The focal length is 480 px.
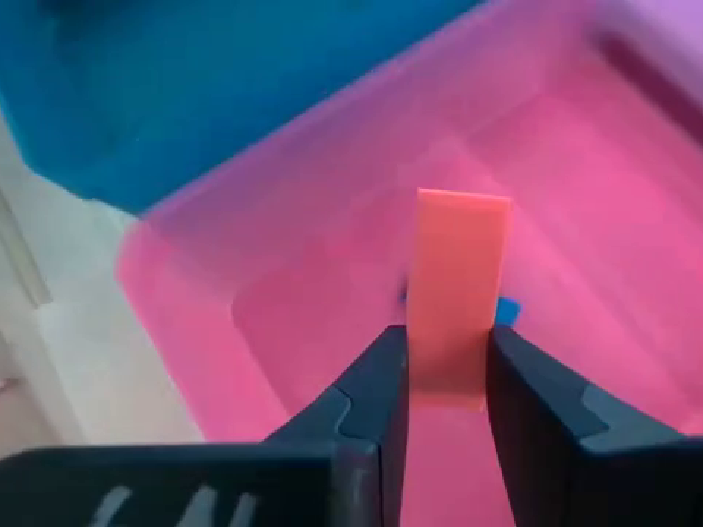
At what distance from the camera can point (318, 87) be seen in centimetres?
21.5

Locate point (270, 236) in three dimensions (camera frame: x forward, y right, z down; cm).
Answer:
(24.4, -4.0, -1.4)

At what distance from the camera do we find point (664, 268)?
0.676 feet

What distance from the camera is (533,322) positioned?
20.8 centimetres

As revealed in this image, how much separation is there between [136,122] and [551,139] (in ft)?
0.76

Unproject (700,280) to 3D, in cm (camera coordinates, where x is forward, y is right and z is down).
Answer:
(20.1, 16.1, 0.8)

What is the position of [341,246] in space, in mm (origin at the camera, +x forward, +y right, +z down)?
(237, -4, -8)

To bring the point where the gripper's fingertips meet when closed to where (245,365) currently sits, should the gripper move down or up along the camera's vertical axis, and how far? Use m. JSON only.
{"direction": "down", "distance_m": 0.027}

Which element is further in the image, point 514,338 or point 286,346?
point 286,346

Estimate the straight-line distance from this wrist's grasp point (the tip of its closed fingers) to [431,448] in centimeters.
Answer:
10.8

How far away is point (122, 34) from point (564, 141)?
10.78 inches

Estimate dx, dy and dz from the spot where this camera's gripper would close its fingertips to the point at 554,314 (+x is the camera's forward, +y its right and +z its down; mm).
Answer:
(101, 70, 4)

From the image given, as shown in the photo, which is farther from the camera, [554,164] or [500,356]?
[554,164]

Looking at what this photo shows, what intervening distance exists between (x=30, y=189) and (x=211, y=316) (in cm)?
13.8

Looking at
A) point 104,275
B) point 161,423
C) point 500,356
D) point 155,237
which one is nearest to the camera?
point 500,356

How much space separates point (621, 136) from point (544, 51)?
0.222 ft

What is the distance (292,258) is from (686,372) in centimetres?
18.7

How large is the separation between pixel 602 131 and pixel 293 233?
169 mm

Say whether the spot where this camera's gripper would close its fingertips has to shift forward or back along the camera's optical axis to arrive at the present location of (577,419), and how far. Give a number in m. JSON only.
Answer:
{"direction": "back", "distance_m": 0.046}

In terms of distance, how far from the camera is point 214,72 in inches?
11.37

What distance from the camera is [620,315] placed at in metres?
0.20

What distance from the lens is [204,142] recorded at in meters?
0.20

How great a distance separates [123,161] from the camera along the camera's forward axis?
189 millimetres

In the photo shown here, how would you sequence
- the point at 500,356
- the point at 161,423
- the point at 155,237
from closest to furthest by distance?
the point at 500,356
the point at 155,237
the point at 161,423

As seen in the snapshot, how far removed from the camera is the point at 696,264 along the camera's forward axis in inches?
8.03

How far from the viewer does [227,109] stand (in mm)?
196

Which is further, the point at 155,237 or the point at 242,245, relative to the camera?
the point at 242,245
